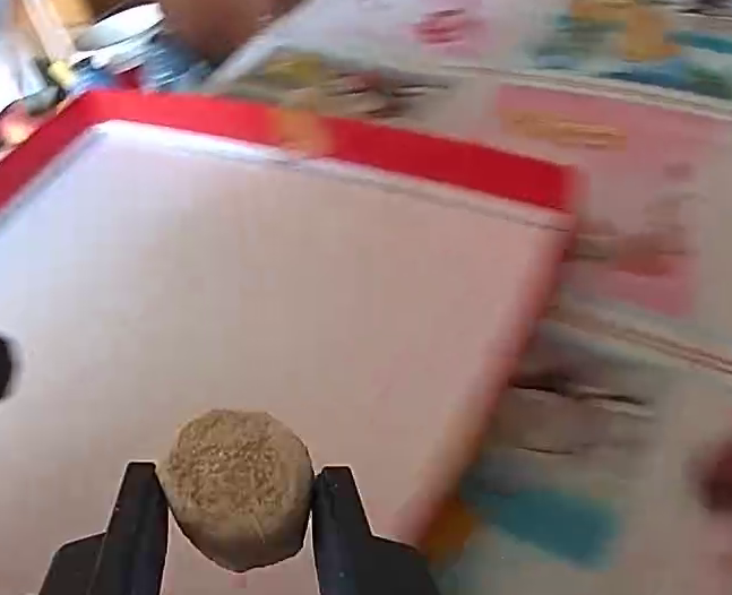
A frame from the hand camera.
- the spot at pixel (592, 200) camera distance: 26.0 cm
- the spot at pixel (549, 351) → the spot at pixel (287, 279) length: 9.4 cm
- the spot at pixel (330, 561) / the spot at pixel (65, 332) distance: 18.7 cm
